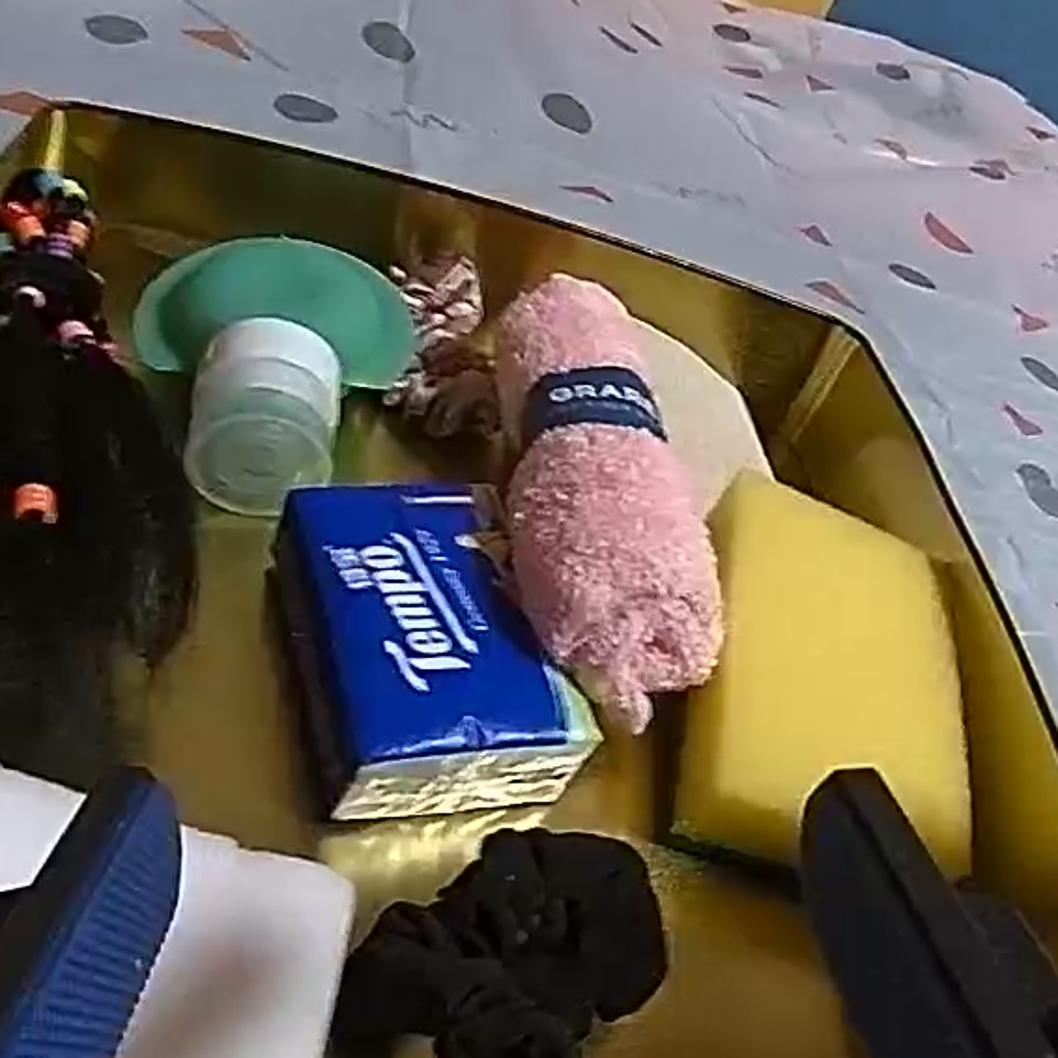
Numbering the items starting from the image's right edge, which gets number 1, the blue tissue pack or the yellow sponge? the yellow sponge
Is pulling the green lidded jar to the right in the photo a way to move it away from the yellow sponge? no
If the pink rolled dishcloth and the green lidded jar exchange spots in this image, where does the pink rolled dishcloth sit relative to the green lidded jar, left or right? left
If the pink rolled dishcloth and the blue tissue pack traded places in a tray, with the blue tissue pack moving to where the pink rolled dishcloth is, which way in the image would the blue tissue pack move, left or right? right
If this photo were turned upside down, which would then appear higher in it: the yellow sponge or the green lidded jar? the yellow sponge
